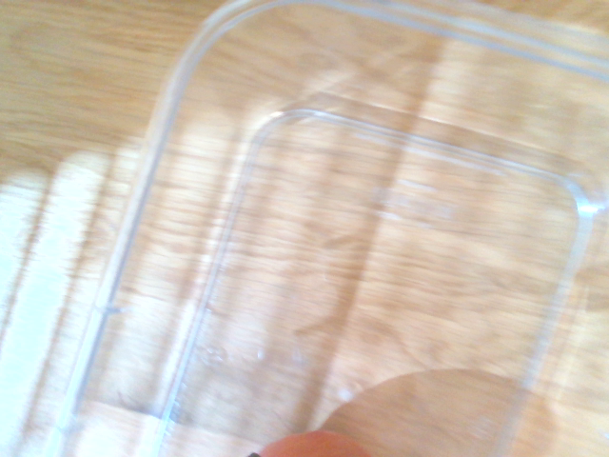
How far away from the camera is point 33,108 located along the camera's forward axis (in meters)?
0.25

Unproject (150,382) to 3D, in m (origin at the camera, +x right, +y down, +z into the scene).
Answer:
(-0.066, 0.068, 0.247)

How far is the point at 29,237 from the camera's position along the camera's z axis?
0.25 metres

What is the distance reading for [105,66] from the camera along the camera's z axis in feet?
0.83

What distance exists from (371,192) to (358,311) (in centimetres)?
5.1

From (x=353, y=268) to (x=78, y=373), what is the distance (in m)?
0.12

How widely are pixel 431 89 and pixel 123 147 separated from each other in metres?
0.14

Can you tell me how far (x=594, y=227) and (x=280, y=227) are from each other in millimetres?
132

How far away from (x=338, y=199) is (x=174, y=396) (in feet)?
0.36

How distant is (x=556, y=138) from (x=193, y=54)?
0.524ft

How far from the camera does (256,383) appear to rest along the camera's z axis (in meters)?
0.25

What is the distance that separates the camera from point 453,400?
0.797ft

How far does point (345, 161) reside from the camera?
24.9 centimetres

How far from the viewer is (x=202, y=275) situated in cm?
24.8

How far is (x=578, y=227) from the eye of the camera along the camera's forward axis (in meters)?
0.24

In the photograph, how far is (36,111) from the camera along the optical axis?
0.831ft

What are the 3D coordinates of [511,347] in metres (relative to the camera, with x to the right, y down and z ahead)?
(0.086, 0.052, 0.243)

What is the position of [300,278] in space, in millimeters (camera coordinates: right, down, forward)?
(-2, 24, 247)
